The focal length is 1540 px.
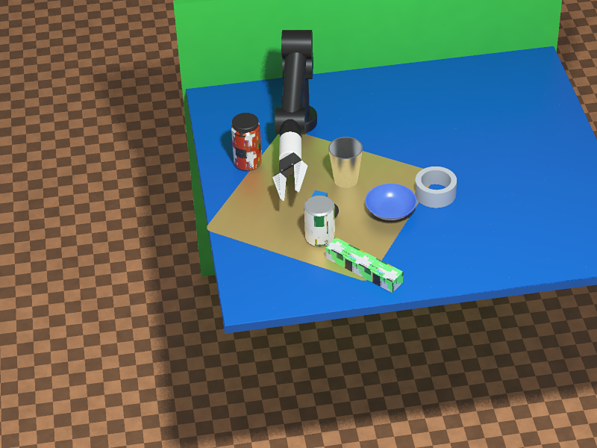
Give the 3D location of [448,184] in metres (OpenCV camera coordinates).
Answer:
(0.384, -0.102, 3.941)

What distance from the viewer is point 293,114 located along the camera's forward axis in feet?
13.05

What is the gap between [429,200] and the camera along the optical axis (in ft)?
12.77

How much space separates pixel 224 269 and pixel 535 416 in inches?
43.90

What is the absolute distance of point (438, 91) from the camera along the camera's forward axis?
13.957 ft

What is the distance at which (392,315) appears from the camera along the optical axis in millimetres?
4651

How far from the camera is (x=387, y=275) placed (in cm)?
367.8

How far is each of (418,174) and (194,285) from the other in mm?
1095

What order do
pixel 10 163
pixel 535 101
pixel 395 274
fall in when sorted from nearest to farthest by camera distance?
pixel 395 274, pixel 535 101, pixel 10 163

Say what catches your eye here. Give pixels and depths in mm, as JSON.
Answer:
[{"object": "bowl", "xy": [390, 201], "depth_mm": 3920}]

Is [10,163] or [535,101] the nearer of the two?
[535,101]

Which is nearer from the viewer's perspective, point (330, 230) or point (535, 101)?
point (330, 230)

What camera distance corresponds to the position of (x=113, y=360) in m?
4.55

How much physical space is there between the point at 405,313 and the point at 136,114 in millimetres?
1330

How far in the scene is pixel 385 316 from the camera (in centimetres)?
465.0

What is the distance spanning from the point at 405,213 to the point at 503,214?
0.806 ft

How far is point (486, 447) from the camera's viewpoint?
4.27 metres

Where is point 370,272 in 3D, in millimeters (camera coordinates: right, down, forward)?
(172, 117, 3698)
